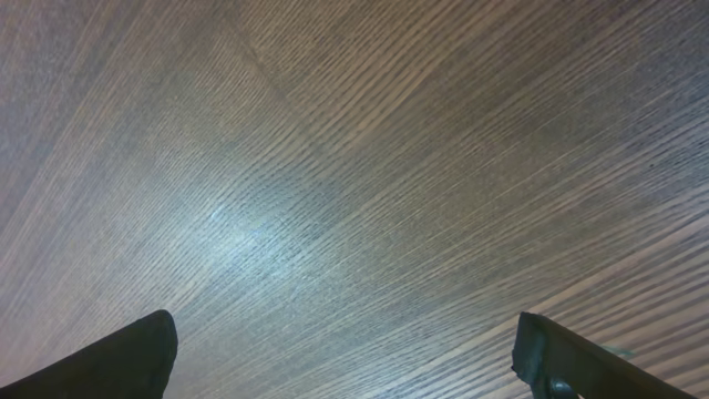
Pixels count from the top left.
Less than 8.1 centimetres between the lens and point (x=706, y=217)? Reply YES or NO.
NO
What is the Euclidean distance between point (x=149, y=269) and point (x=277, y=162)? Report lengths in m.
~0.137 metres
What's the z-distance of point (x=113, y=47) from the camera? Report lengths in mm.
~223 millimetres
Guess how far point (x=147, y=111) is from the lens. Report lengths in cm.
~22.6 centimetres
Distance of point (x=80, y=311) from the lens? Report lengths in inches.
~11.6 inches
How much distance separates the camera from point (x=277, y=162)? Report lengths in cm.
~20.6 centimetres
